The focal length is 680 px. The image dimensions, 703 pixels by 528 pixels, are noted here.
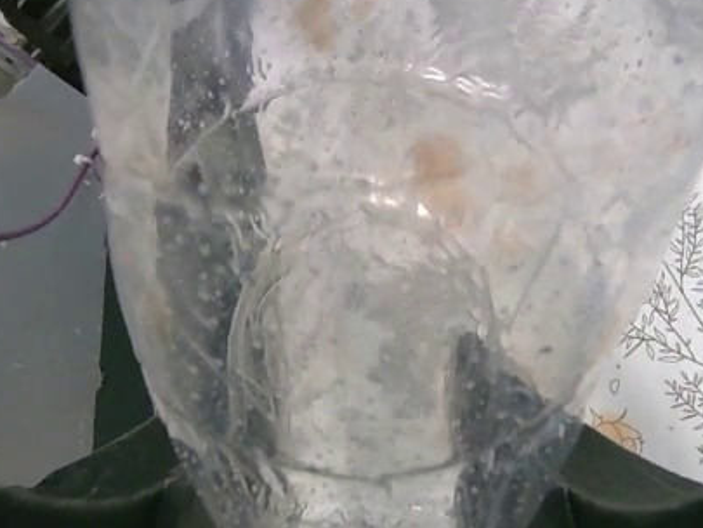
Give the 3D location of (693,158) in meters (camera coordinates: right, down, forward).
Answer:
(0.151, -0.046, 0.294)

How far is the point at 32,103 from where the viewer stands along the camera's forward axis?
2.461 feet

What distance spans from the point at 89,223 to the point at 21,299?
0.273 ft

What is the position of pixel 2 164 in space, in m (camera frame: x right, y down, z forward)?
(-0.358, -0.103, 0.711)

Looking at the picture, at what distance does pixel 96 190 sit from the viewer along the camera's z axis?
0.580 metres

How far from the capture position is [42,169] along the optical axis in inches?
25.80

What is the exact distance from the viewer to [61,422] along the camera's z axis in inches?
18.01

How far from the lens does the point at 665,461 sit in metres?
0.246

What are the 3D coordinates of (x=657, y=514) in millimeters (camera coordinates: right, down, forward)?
(20, 16, 43)

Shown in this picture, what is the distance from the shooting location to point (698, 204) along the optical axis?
0.933 feet

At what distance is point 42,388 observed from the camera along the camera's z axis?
487mm

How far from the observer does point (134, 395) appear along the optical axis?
42.7 cm

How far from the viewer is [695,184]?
0.289 m
